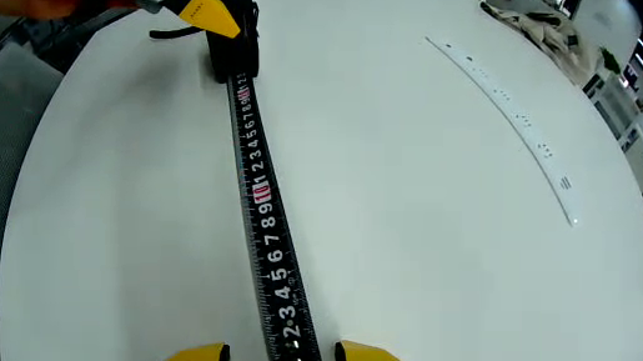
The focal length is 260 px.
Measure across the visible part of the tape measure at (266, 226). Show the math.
Physical size ≈ 2.4 cm
Edge pixels: (247, 231), (287, 221)
Size in the image = √((287 - 247)² + (231 - 221)²) = 41 px
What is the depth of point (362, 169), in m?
0.170
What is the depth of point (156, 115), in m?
0.208
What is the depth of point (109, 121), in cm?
21.4
